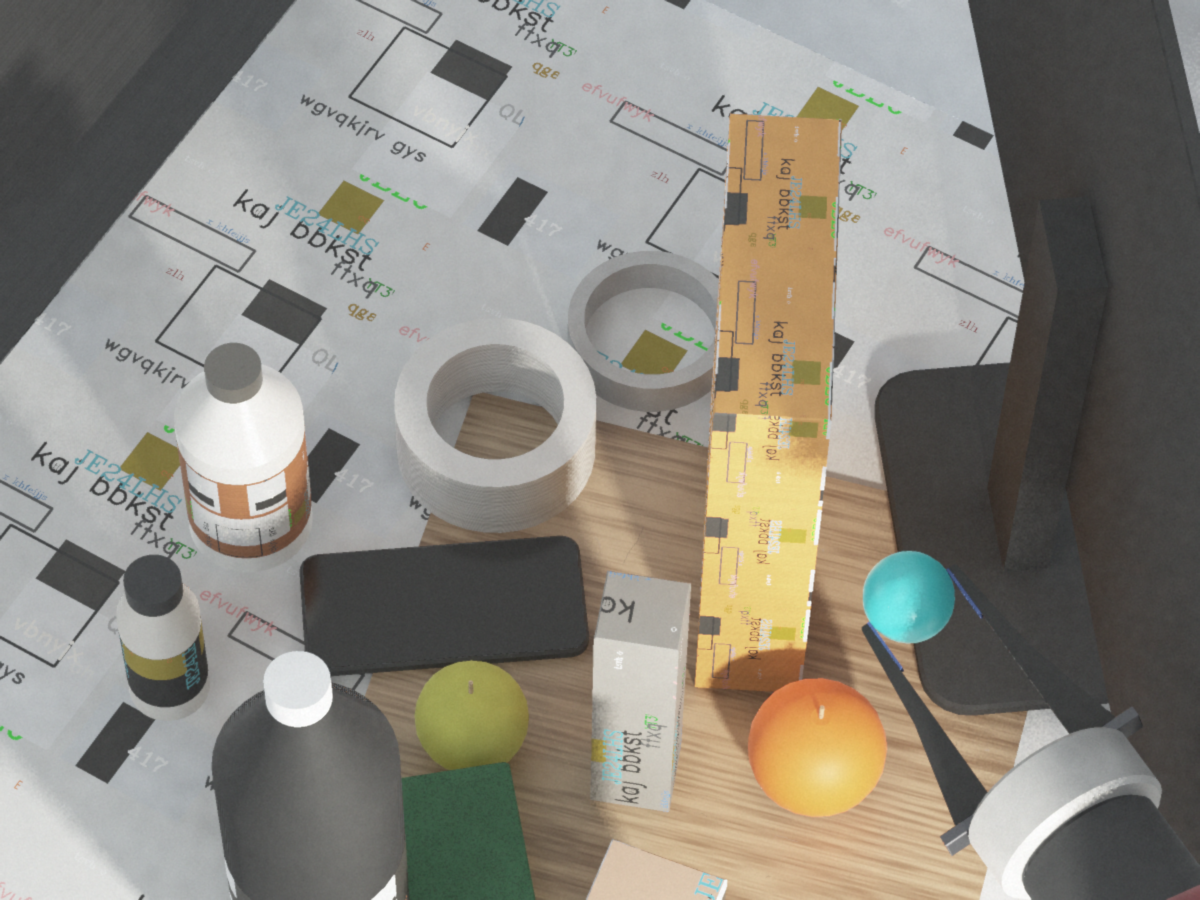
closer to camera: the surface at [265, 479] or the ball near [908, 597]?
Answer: the ball near [908, 597]
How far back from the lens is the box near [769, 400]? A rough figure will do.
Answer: 191 cm
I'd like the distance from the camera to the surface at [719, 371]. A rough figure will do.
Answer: 191 cm
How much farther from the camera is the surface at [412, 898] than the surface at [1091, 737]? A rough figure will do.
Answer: 27 cm
